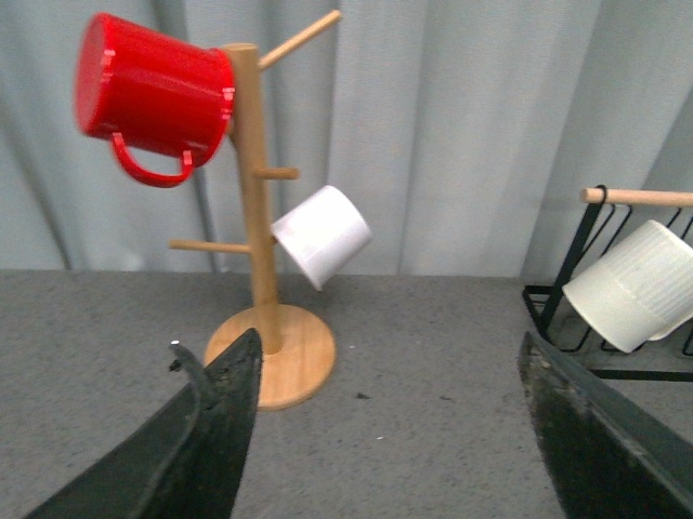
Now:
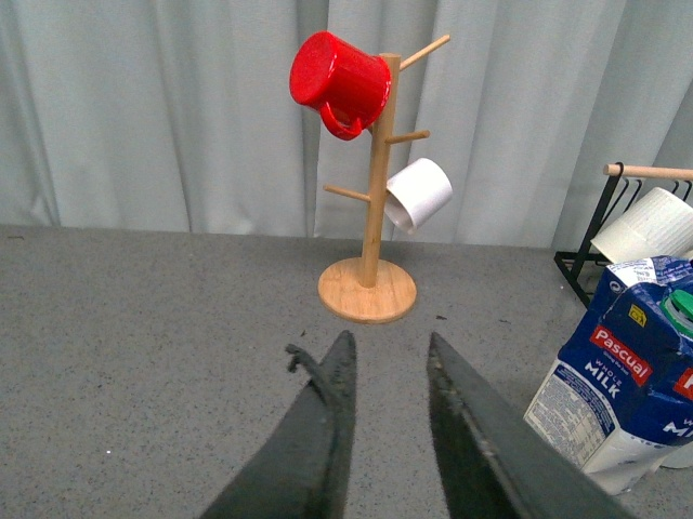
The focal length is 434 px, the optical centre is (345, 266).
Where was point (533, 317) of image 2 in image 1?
[486, 389]
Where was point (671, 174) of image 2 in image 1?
[672, 199]
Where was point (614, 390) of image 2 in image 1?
out of view
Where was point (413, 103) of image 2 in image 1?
[326, 103]
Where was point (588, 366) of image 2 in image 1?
out of view
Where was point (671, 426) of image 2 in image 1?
out of view
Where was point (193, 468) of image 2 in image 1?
out of view
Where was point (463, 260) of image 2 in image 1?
[407, 299]
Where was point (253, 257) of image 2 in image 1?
[135, 307]
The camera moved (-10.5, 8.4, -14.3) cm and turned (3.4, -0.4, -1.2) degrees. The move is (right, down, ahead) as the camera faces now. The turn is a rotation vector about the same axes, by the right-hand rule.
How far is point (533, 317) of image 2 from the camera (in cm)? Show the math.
In image 1: (486, 389)
Lens distortion: small
With the camera's turn undone = (486, 389) rotated by (-3.4, 0.4, 1.2) degrees = (489, 421)
Shift in y = 421 - 317 = 104 px
Pixels from centre = 421 - 266 = 155 px
Depth = (focal length · move down - pixels from centre · move ahead) / shift = (434 · 8.4 - 155 · (-14.3)) / 104 = (3645.6 - (-2216.5)) / 104 = 5862.1 / 104 = 56.4 cm
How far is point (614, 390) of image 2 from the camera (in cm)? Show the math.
In image 1: out of view, so can't triangulate
Depth by eye ≈ 28.0 cm
